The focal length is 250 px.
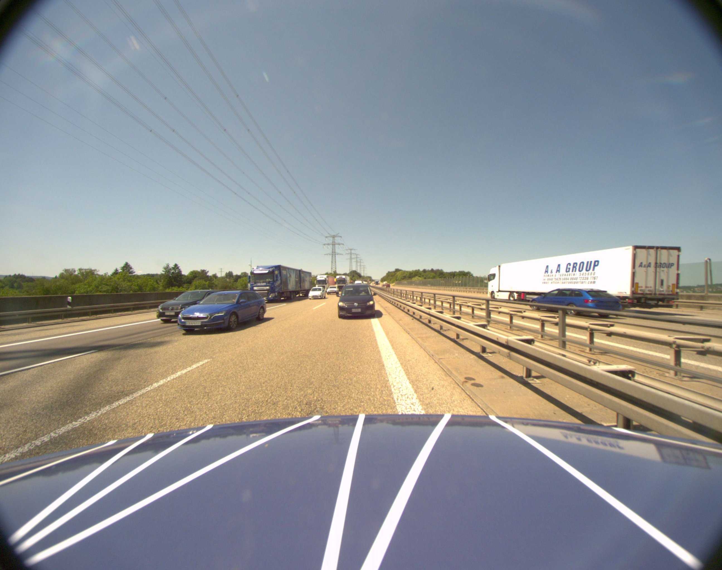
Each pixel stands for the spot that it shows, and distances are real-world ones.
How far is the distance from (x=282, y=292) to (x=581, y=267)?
2552 cm

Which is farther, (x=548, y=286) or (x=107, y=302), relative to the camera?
(x=548, y=286)

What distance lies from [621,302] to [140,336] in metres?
19.3

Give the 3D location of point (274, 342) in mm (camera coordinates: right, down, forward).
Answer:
(-2687, 1665, 7745)

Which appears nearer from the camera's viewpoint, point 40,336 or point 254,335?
point 254,335

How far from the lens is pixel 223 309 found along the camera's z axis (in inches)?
367

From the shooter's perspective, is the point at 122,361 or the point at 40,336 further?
the point at 40,336

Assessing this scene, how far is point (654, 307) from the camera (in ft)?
31.2

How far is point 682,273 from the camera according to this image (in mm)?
12187

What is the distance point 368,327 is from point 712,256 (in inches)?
662

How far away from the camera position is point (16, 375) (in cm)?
528

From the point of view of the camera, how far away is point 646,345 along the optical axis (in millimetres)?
3933

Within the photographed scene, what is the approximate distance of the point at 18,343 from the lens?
8.75 m

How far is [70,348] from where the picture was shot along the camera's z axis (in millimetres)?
7764

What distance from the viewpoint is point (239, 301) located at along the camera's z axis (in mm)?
10267

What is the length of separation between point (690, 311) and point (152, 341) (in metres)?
18.1

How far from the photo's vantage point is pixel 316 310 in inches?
692

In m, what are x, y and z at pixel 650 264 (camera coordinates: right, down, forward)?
(15.33, -1.23, 13.48)

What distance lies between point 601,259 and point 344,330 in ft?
58.1

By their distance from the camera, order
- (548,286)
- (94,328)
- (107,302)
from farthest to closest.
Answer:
1. (548,286)
2. (107,302)
3. (94,328)

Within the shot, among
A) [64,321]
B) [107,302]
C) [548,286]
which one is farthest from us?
[548,286]

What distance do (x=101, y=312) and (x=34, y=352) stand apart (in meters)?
11.7

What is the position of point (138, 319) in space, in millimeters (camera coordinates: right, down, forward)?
(-13449, 1877, 15207)
